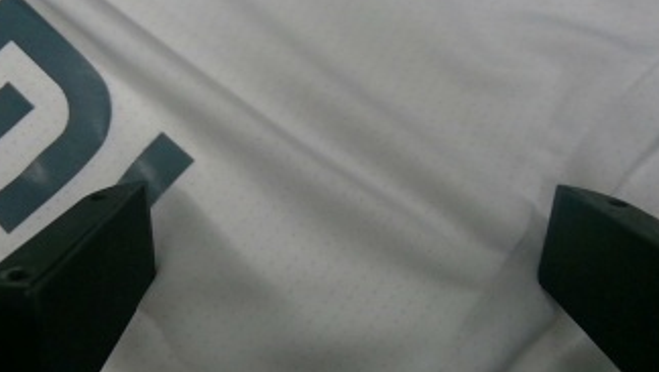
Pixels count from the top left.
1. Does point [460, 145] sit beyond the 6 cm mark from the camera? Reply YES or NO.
YES
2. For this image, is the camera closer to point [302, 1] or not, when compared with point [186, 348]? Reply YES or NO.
NO
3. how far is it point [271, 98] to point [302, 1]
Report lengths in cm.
3.4 cm
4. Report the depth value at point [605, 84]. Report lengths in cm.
14.1 cm
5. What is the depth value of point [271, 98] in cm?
13.0 cm
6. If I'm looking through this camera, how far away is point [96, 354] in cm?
7.3 cm
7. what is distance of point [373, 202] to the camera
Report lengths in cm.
12.7 cm
